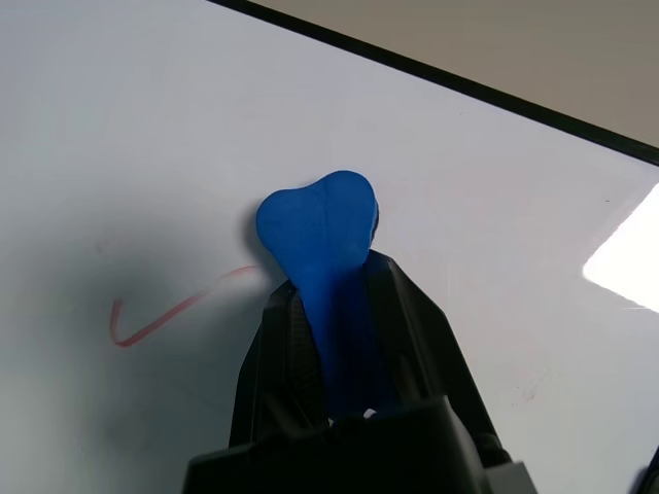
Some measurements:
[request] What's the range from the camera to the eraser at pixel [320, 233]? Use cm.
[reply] Approx. 12.7cm
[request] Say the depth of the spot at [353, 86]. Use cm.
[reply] Approx. 15.6cm
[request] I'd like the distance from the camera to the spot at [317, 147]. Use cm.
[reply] Approx. 15.5cm
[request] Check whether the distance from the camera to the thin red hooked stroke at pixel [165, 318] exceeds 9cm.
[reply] Yes
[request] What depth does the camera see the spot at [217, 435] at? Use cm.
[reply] Approx. 14.9cm
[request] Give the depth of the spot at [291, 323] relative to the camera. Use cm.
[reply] Approx. 10.6cm
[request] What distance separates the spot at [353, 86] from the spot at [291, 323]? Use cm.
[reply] Approx. 9.8cm
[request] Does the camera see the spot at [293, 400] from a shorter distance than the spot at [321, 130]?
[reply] Yes
